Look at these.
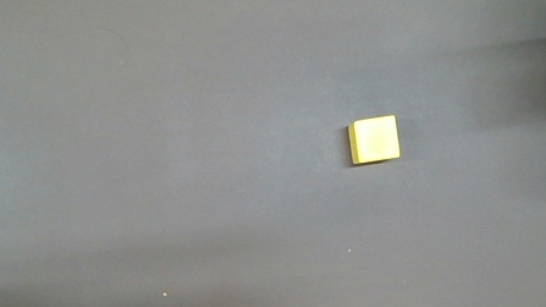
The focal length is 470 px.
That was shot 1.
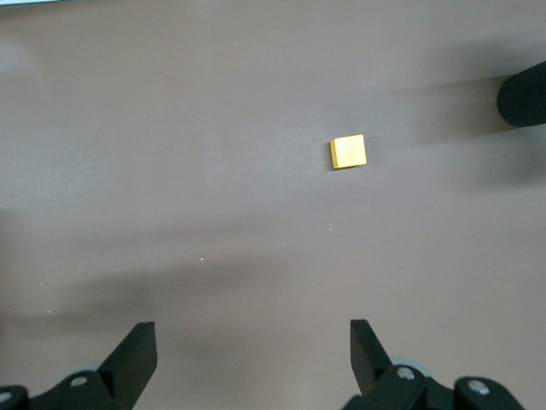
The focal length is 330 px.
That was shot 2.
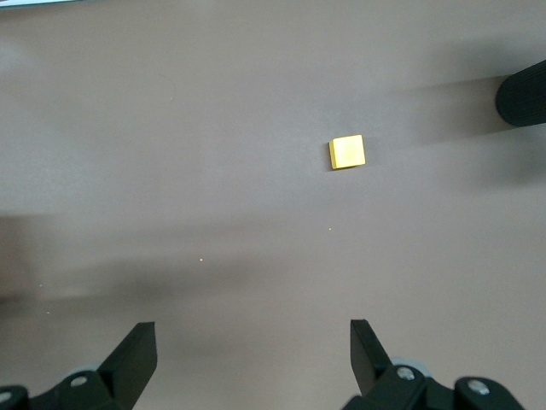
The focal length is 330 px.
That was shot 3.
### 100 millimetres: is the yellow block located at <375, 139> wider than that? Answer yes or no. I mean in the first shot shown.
no

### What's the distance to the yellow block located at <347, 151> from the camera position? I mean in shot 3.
Around 553 millimetres.

